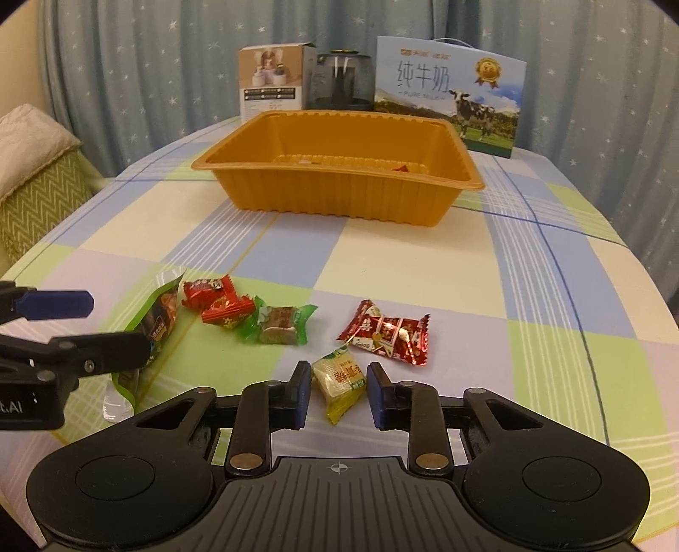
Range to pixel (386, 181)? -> ~25.9 centimetres.
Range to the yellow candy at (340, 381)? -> ~14.5 centimetres.
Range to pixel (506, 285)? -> ~24.0 centimetres.
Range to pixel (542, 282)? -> ~24.4 centimetres.
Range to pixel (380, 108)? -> ~51.3 centimetres.
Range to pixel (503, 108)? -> ~45.0 centimetres.
